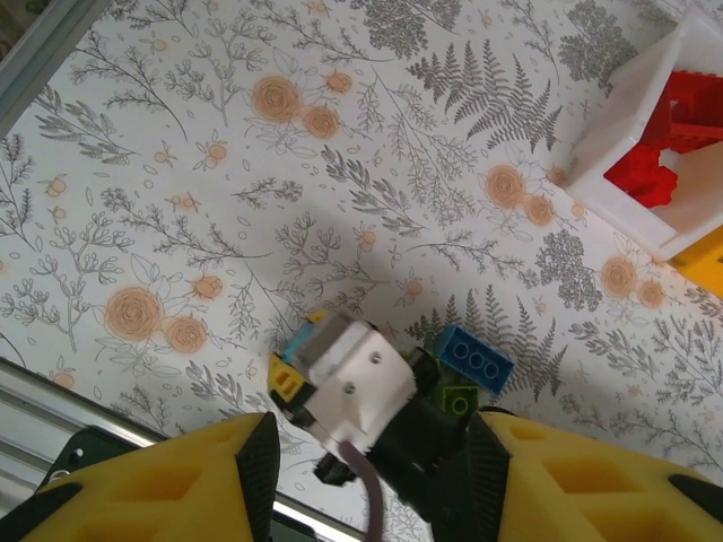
Query: Suppose a fan blew on the loose blue brick at (476, 360) from the side that faces the centre of the picture. Which way would it get pushed, left or right?
Result: right
Query: Suppose the gripper grabbed at its current spot and missed the loose blue brick at (476, 360); from the camera's view, was the loose blue brick at (476, 360) to the left or right of the miss?
Result: right
